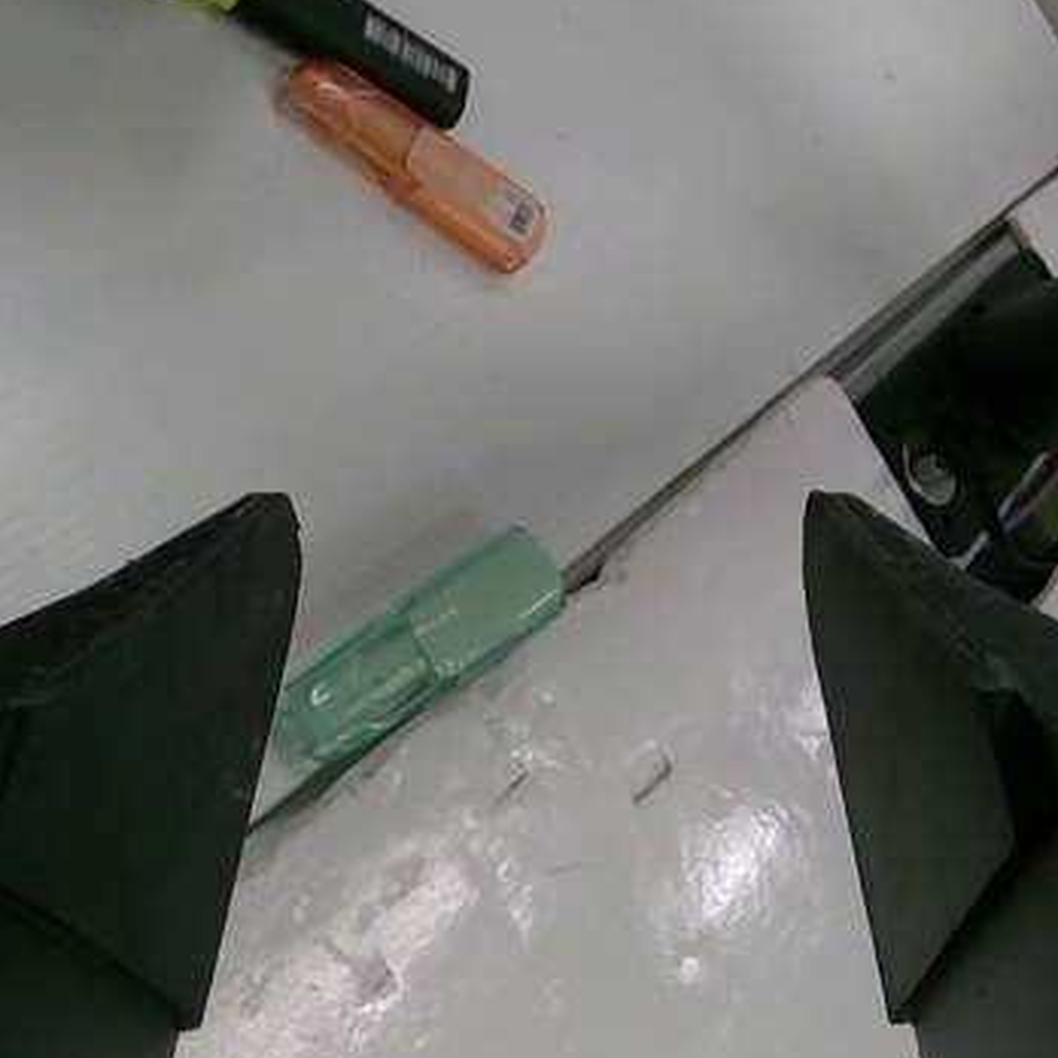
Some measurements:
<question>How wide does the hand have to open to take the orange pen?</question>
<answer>2.2 centimeters</answer>
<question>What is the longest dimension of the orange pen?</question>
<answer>8.4 centimeters</answer>
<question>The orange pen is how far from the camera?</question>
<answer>34.3 centimeters</answer>
